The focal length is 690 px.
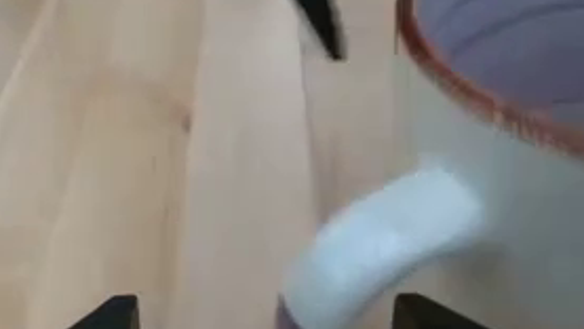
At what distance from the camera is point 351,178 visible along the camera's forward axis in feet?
0.784

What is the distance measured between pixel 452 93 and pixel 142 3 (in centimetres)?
28.8

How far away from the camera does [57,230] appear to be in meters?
0.230

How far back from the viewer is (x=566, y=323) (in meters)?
0.101

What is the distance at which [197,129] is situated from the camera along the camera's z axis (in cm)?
26.8

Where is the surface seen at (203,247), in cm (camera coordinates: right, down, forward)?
(-2.9, 2.7, 21.9)

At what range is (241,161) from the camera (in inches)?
9.87

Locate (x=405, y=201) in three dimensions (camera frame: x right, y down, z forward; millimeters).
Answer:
(16, 5, 99)

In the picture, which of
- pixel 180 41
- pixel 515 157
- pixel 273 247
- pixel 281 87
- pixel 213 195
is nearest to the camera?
pixel 515 157

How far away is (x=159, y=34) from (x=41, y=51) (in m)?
0.060

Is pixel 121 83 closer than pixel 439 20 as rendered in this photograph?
No

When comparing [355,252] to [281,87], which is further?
[281,87]

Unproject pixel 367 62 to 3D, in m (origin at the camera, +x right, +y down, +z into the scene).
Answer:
(0.031, -0.042, 0.294)

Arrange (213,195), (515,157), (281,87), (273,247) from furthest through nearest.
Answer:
(281,87)
(213,195)
(273,247)
(515,157)

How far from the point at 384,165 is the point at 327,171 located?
0.065 ft

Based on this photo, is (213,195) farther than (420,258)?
Yes

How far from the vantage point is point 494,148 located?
92 mm

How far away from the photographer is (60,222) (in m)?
0.233

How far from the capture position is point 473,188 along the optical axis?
0.323ft

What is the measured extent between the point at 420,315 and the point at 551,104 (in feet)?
0.266

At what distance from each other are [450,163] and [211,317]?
11.5cm

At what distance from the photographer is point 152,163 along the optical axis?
0.254m

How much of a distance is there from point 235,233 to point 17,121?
0.124 meters
